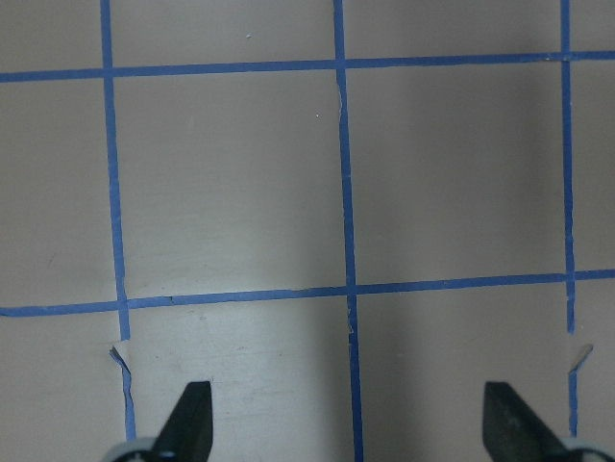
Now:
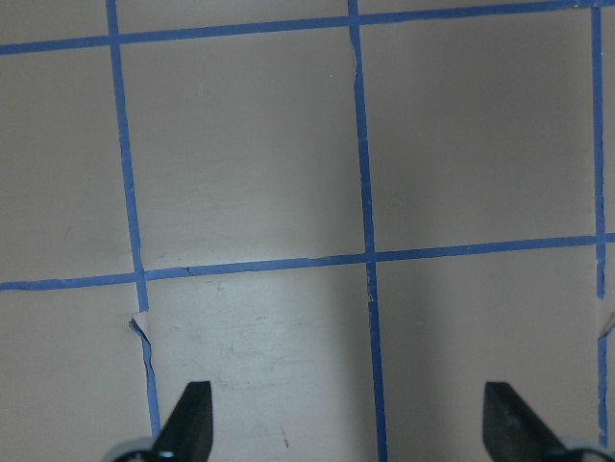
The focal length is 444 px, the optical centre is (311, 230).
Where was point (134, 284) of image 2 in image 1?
[116, 312]
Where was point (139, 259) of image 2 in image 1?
[123, 287]
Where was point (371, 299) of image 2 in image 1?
[351, 331]
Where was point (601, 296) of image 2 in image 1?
[571, 332]
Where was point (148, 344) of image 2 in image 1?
[128, 373]
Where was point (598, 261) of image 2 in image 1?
[568, 297]
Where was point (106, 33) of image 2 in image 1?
[100, 65]
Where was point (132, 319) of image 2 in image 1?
[113, 347]
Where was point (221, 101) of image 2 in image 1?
[210, 135]
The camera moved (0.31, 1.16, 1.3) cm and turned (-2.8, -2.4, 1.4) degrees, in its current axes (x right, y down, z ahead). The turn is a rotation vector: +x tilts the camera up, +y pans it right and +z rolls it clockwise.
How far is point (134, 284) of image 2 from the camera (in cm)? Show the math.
Match in image 1: (116, 312)
Lens distortion: small
Corrected for the turn = (116, 312) rotated by (2.8, 2.4, -1.4) degrees = (141, 293)
Parallax in y = 293 - 284 = 9 px, too small to triangulate
Depth by eye ≈ 46.6 cm
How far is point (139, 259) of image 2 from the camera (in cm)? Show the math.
Match in image 1: (123, 287)
Lens distortion: small
Corrected for the turn = (123, 287) rotated by (2.8, 2.4, -1.4) degrees = (147, 269)
Parallax in y = 269 - 259 = 10 px
Pixels from centre = 269 - 230 = 39 px
Depth = (focal length · move down - pixels from centre · move ahead) / parallax = (444 · 1.16 - 39 · 1.3) / 10 = (515.04 - 50.7) / 10 = 464.34 / 10 = 46.4 cm
